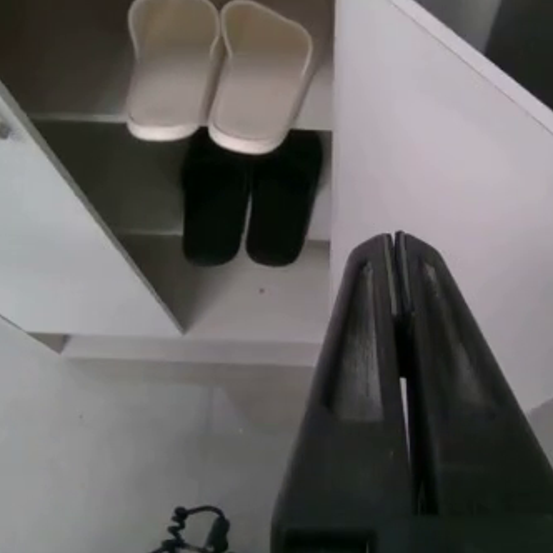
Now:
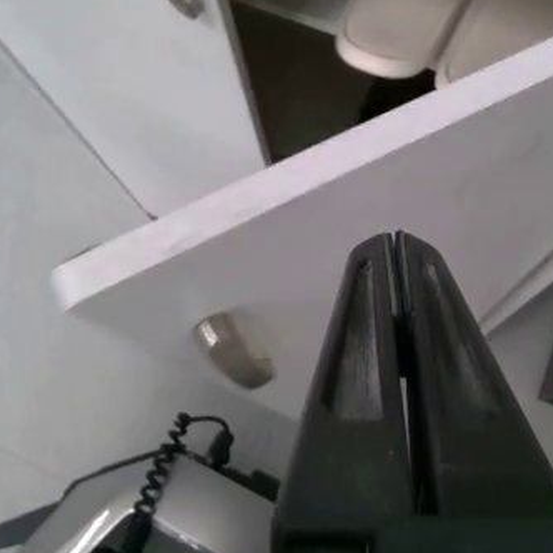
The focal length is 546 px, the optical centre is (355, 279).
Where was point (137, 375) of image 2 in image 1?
[59, 492]
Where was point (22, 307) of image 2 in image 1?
out of view
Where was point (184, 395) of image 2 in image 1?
[111, 494]
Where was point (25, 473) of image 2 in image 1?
out of view
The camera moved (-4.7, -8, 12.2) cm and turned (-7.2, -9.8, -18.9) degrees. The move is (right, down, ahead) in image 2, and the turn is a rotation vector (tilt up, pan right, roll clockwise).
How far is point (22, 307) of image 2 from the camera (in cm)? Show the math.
Match in image 1: out of view, so can't triangulate
Estimated depth ≈ 100.6 cm
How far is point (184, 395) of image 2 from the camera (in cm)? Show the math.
Match in image 1: (111, 494)
Lens distortion: small
With the camera's turn undone = (111, 494) rotated by (7.2, 9.8, 18.9) degrees = (181, 342)
Disparity in y = 342 − 395 = -53 px
Pixels from centre = 342 − 279 = 63 px
Depth = (focal length × move down − pixels from centre × move ahead) / disparity = (546 × (-8) − 63 × 12.2) / (-53) = (-4368 − 768.6) / (-53) = -5136.6 / (-53) = 96.9 cm
